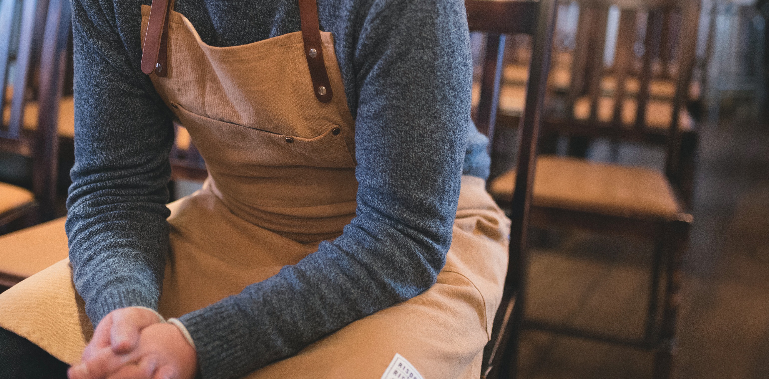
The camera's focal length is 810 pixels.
1. Guess how far the chair seat at <596, 189> is from the lens. Answer in a sentence.
As far as I can tell, the chair seat at <596, 189> is 173.8 cm from the camera.
2. So how far is the chair seat at <596, 189> from the sweater cuff at <117, 303>? Answer in a sentence.
Taking depth into account, the chair seat at <596, 189> and the sweater cuff at <117, 303> are 110.4 cm apart.
3. Ranking the sweater cuff at <117, 303> and the point at <478, 16> by distance from the camera, which comes out farther? Answer in a sentence.
Of the sweater cuff at <117, 303> and the point at <478, 16>, the more remote from the camera is the point at <478, 16>.
4. Tell me the distance from the viewpoint to the apron chest pocket at <264, 144>. Answer in a sentence.
Relative to the camera, the apron chest pocket at <264, 144> sits at a depth of 106.8 cm.
5. In this picture, how far from the camera is the point at <314, 165>? Answer in a sentence.
The point at <314, 165> sits 108.6 cm from the camera.
6. For this image, determine the depth of the point at <418, 312>. Answer in a sentence.
The photo places the point at <418, 312> at a depth of 98.4 cm.
